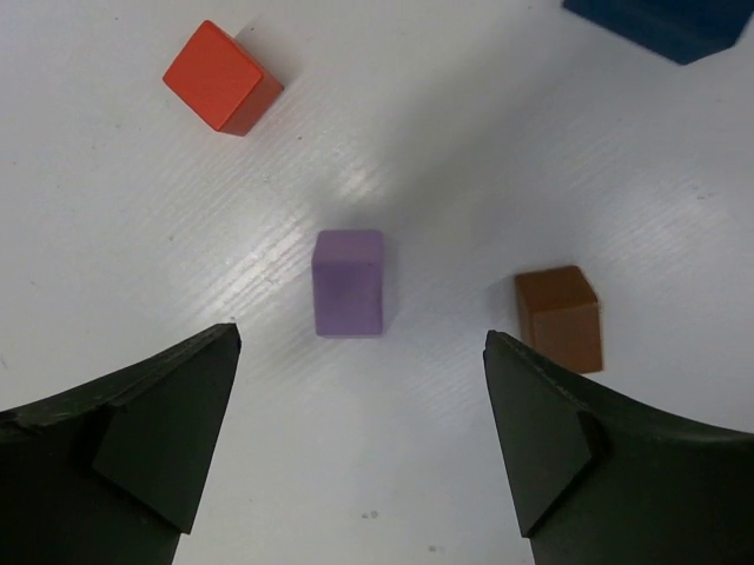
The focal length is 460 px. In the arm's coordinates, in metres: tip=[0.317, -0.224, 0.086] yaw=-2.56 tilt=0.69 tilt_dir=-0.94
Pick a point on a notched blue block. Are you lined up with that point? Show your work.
Notched blue block: at (685, 30)
Going straight down, the gripper lands at: (368, 302)
Error right in the picture ≈ 0.115 m
Error up in the picture ≈ 0.104 m
Picture right, in the arm's axes = (cos(yaw), sin(yaw)) = (cos(-2.56), sin(-2.56)) = (-0.836, -0.549)
Picture up, in the arm's axes = (-sin(yaw), cos(yaw)) = (0.549, -0.836)
Move = error right * picture right + error up * picture up = 0.115 * (-0.836, -0.549) + 0.104 * (0.549, -0.836) = (-0.039, -0.150) m
New position = tip + move = (0.317, -0.224) + (-0.039, -0.150) = (0.278, -0.374) m
Distance to move = sqrt((-0.039)^2 + (-0.150)^2) = 0.155 m
Lined up (within 0.02 m)? 0.155 >= 0.02, so no
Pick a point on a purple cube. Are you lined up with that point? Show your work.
Purple cube: at (349, 256)
Going straight down, the gripper lands at: (368, 302)
Error right in the picture ≈ -0.009 m
Error up in the picture ≈ 0.019 m
Picture right, in the arm's axes = (cos(yaw), sin(yaw)) = (cos(-2.56), sin(-2.56)) = (-0.836, -0.549)
Picture up, in the arm's axes = (-sin(yaw), cos(yaw)) = (0.549, -0.836)
Move = error right * picture right + error up * picture up = -0.009 * (-0.836, -0.549) + 0.019 * (0.549, -0.836) = (0.018, -0.011) m
New position = tip + move = (0.317, -0.224) + (0.018, -0.011) = (0.335, -0.235) m
Distance to move = sqrt(0.018^2 + (-0.011)^2) = 0.021 m
Lined up (within 0.02 m)? 0.021 >= 0.02, so no
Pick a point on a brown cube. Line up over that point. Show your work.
Brown cube: at (559, 303)
Going straight down, the gripper lands at: (368, 302)
Error right in the picture ≈ 0.081 m
Error up in the picture ≈ -0.001 m
Picture right, in the arm's axes = (cos(yaw), sin(yaw)) = (cos(-2.56), sin(-2.56)) = (-0.836, -0.549)
Picture up, in the arm's axes = (-sin(yaw), cos(yaw)) = (0.549, -0.836)
Move = error right * picture right + error up * picture up = 0.081 * (-0.836, -0.549) + (-0.001) * (0.549, -0.836) = (-0.068, -0.044) m
New position = tip + move = (0.317, -0.224) + (-0.068, -0.044) = (0.249, -0.268) m
Distance to move = sqrt((-0.068)^2 + (-0.044)^2) = 0.081 m
Lined up before moving (within 0.02 m)? 0.081 >= 0.02, so no
